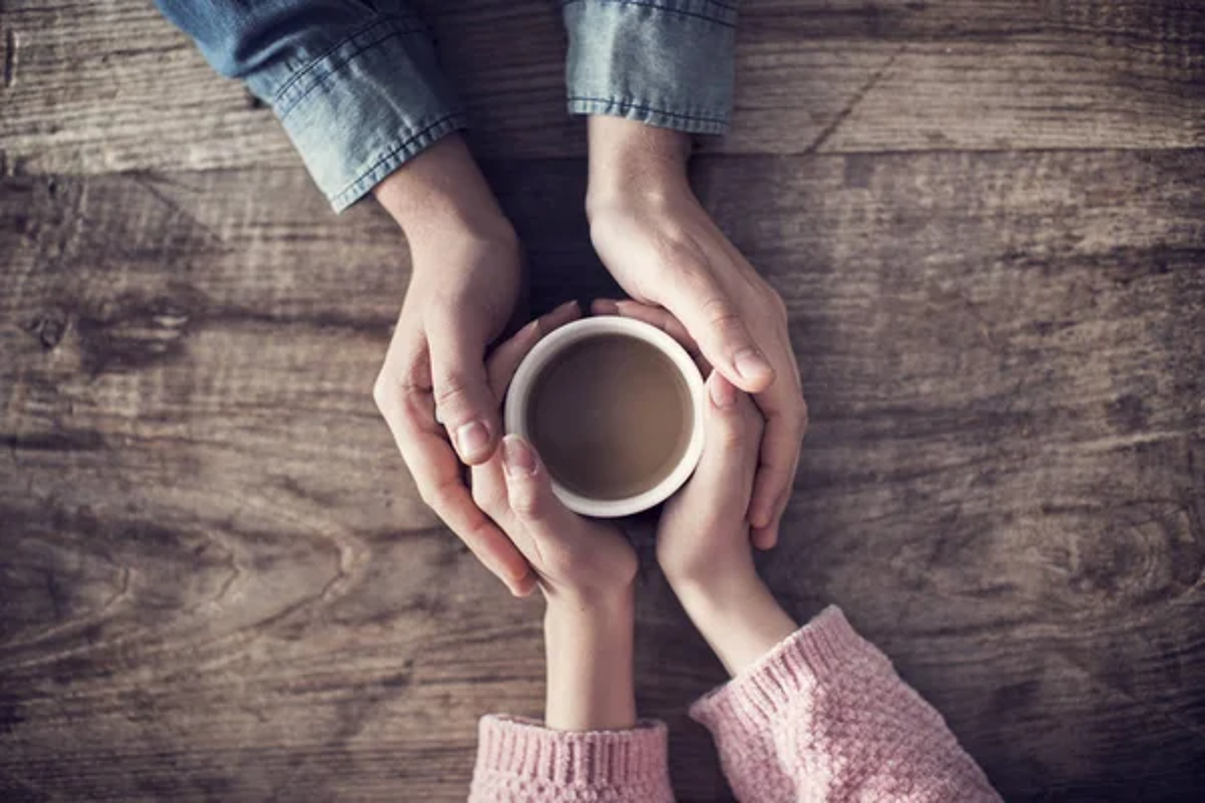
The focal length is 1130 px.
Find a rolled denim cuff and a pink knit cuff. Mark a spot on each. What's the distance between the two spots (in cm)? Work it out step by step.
Rolled denim cuff: at (366, 107), depth ≈ 53.9 cm
Pink knit cuff: at (575, 757), depth ≈ 53.9 cm
Difference across the image ≈ 32.5 cm
Depth difference = 53.9 − 53.9 = 0.0 cm
Total distance = √(difference across the image² + depth difference²) = √(32.5² + 0.0²) = 32.5 cm
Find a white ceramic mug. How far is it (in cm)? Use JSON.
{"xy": [611, 330], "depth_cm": 51.5}
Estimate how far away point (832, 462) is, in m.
0.58
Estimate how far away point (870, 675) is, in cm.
54.5
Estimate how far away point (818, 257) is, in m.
0.58
